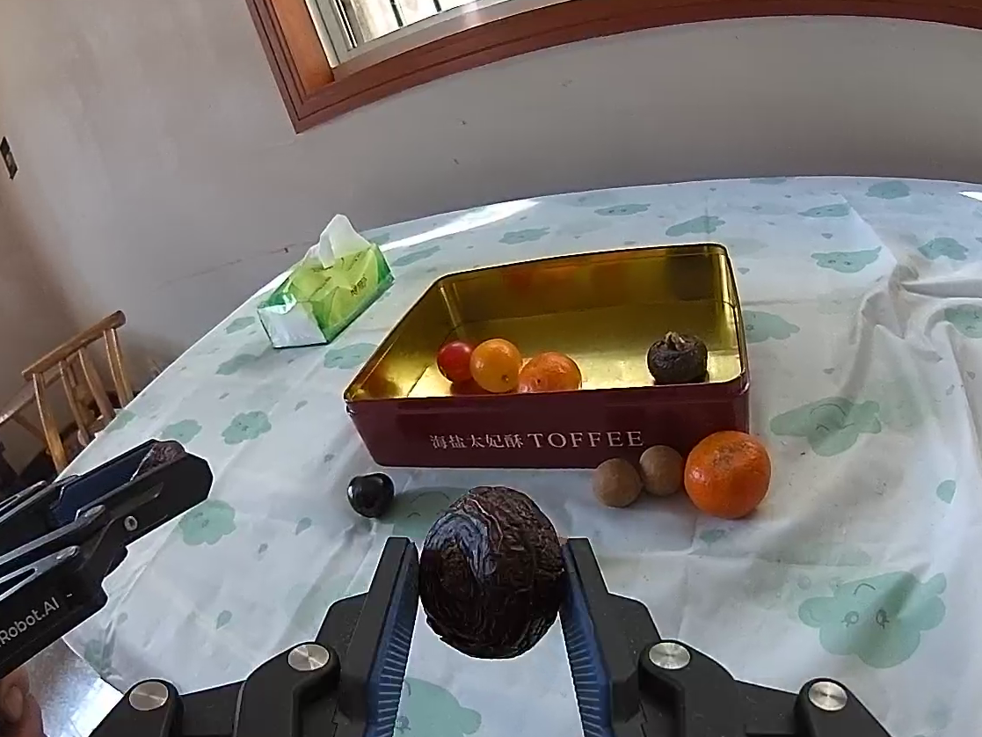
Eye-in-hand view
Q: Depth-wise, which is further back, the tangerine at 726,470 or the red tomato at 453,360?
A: the red tomato
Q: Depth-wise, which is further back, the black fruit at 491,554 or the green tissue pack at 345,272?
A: the green tissue pack
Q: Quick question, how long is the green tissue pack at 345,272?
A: about 6.1 inches
